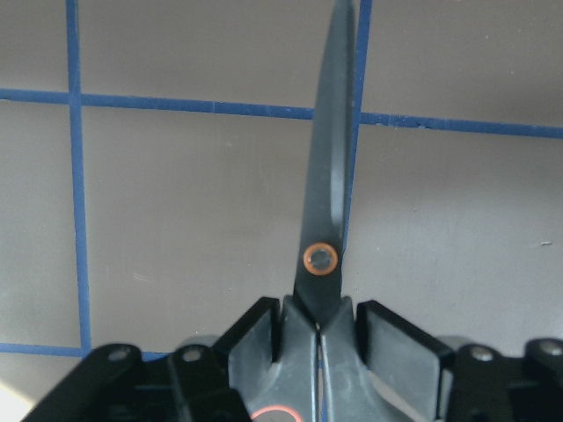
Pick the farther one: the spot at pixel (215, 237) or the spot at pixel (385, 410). spot at pixel (215, 237)
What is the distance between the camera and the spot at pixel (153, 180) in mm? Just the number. 361
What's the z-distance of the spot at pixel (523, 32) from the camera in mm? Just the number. 341
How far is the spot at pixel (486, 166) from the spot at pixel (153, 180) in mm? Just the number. 294
